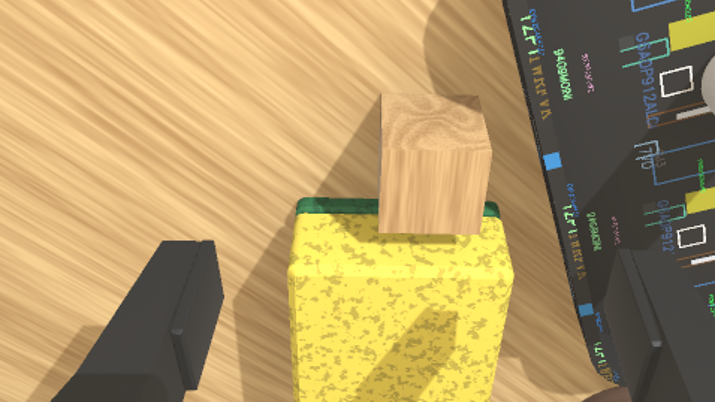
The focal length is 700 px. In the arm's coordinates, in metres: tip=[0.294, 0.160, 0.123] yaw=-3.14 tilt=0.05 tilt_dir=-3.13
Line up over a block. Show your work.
Block: pixel (433, 163)
Going straight down, the gripper lands at: (401, 92)
Offset right in the image ≈ 0.006 m
Offset up in the image ≈ -0.005 m
Image right, in the arm's axes = (cos(yaw), sin(yaw)) = (cos(-3.14), sin(-3.14)) = (-1.000, -0.002)
Image up, in the arm's axes = (-sin(yaw), cos(yaw)) = (0.002, -1.000)
Move = offset right * image right + offset up * image up = 0.006 * (-1.000, -0.002) + (-0.005) * (0.002, -1.000) = (-0.006, 0.005) m
Goal = tip + move = (0.294, 0.160) + (-0.006, 0.005) = (0.288, 0.165) m
Length of the move = sqrt((-0.006)^2 + 0.005^2) = 0.008 m
Lined up before the move (within 0.02 m)? 0.008 < 0.02, so yes
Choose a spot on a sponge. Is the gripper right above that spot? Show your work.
Sponge: pixel (394, 307)
Going straight down, the gripper lands at: (401, 92)
Offset right in the image ≈ -0.003 m
Offset up in the image ≈ -0.049 m
Image right, in the arm's axes = (cos(yaw), sin(yaw)) = (cos(-3.14), sin(-3.14)) = (-1.000, -0.002)
Image up, in the arm's axes = (-sin(yaw), cos(yaw)) = (0.002, -1.000)
Move = offset right * image right + offset up * image up = -0.003 * (-1.000, -0.002) + (-0.049) * (0.002, -1.000) = (0.003, 0.049) m
Goal = tip + move = (0.294, 0.160) + (0.003, 0.049) = (0.297, 0.209) m
Length of the move = sqrt(0.003^2 + 0.049^2) = 0.049 m
Lined up (within 0.02 m)? 0.049 >= 0.02, so no
